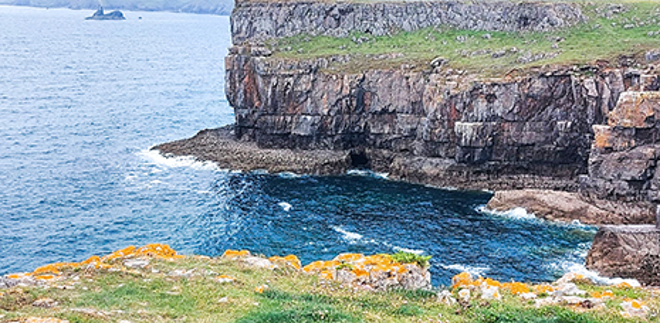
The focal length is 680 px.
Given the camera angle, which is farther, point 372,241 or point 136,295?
point 372,241

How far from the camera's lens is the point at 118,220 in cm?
6586

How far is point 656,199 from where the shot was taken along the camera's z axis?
70623 millimetres

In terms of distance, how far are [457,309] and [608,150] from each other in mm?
54923

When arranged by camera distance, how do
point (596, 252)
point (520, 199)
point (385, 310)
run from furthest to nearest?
point (520, 199)
point (596, 252)
point (385, 310)

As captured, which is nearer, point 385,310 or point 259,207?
point 385,310

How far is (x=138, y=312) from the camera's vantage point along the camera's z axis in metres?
23.3

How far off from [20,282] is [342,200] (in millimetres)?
50472

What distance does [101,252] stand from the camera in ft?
187

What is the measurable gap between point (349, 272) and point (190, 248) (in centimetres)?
3331

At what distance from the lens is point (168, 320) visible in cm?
2246

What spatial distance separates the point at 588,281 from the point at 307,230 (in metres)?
35.8

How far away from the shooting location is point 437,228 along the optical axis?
218 ft

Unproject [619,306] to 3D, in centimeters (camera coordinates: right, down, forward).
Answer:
(1031, 519, 2435)

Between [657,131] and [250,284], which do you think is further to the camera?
[657,131]

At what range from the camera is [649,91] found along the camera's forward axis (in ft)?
245

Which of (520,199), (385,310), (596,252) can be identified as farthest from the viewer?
(520,199)

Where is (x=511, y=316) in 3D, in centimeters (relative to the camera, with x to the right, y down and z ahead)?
(616, 528, 2310)

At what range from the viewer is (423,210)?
7210 cm

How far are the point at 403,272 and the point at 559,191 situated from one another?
161ft

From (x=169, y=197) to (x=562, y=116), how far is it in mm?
46660

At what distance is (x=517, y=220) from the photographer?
68.7m

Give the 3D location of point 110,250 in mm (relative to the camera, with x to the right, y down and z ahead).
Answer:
(-19093, 7699, 58020)
